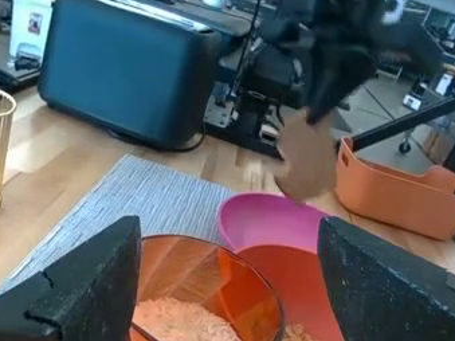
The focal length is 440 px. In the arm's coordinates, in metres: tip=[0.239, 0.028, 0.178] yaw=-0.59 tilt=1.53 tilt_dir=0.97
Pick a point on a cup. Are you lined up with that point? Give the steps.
Cup: at (195, 314)
Where the gripper would land, going straight down: below the picture
Gap right in the picture ~ 0.026 m
Gap up in the picture ~ 0.102 m
Picture right, in the arm's axes = (cos(yaw), sin(yaw)) = (cos(-0.59), sin(-0.59)) = (0.831, -0.556)
Picture up, in the arm's axes = (-sin(yaw), cos(yaw)) = (0.556, 0.831)
Move = gap right * picture right + gap up * picture up = 0.026 * (0.831, -0.556) + 0.102 * (0.556, 0.831) = (0.078, 0.070) m
Target = tip + move = (0.239, 0.028) + (0.078, 0.070) = (0.317, 0.098) m
Distance to move = sqrt(0.078**2 + 0.070**2) = 0.105 m
Lined up (within 0.02 m)? 0.105 >= 0.02, so no
